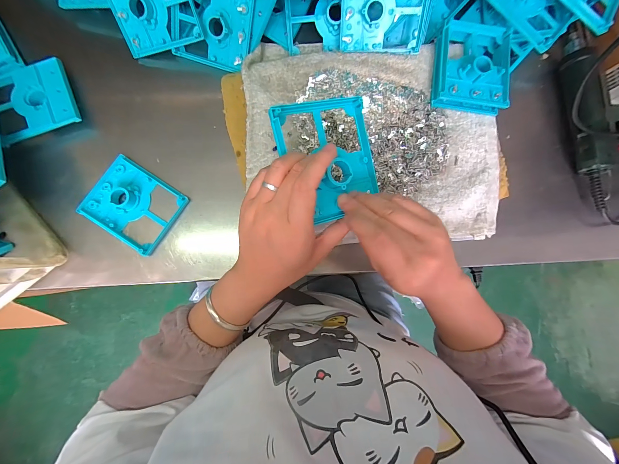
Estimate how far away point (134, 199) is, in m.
0.35
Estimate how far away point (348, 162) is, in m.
0.25
